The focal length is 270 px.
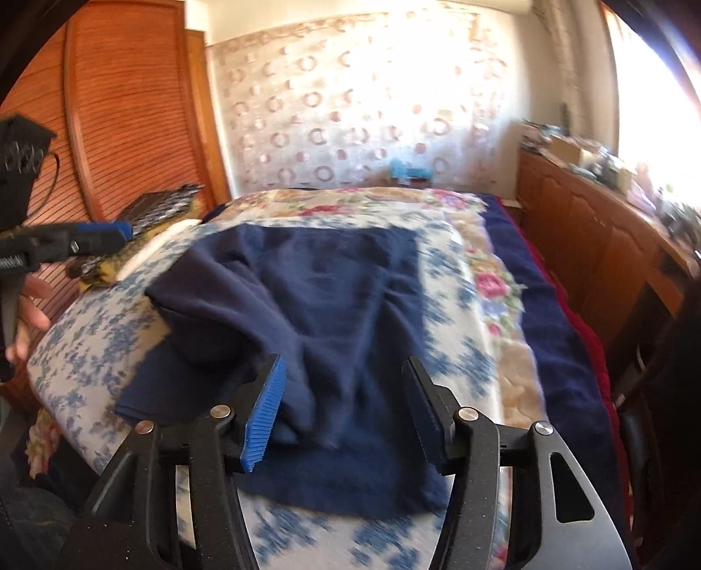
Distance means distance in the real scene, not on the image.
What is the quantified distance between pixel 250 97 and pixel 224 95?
0.906 feet

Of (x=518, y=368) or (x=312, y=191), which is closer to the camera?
(x=518, y=368)

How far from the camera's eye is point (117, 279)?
0.36 m

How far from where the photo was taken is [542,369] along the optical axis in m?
0.44

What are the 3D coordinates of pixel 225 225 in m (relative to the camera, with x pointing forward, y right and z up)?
(0.497, -0.239, 0.132)

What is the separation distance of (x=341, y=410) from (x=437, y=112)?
2.10 meters

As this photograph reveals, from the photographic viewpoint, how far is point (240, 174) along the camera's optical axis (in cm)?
218.2

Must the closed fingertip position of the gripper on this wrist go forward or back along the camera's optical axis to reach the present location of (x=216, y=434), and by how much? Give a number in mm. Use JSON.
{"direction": "back", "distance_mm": 66}

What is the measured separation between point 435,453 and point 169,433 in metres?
0.08

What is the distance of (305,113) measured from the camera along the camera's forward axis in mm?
1773

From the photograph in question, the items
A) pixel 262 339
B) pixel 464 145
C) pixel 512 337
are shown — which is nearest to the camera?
pixel 262 339

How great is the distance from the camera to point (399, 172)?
6.087 ft

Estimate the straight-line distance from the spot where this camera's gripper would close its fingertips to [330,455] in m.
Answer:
0.07

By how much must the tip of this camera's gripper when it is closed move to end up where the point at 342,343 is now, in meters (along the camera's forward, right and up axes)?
(0.073, -0.002, -0.003)

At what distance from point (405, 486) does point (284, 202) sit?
1426 millimetres

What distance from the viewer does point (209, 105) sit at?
5.601 ft

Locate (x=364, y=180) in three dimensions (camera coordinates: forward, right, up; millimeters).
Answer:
(2050, 164, 889)

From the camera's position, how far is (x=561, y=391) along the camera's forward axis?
38.0 cm

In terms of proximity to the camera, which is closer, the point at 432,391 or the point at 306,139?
the point at 432,391

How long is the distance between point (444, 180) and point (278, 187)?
1.40 meters

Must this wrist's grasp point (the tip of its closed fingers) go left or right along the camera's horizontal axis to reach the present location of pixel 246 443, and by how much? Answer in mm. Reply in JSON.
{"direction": "left", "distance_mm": 29}

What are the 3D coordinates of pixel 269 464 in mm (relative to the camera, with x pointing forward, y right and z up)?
(143, -48, -111)

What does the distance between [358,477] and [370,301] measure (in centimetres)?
14.8

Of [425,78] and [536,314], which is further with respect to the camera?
[425,78]

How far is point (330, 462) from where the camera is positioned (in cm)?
14.3

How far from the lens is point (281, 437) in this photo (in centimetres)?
14.8

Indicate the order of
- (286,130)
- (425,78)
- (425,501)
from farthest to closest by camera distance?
(286,130), (425,78), (425,501)
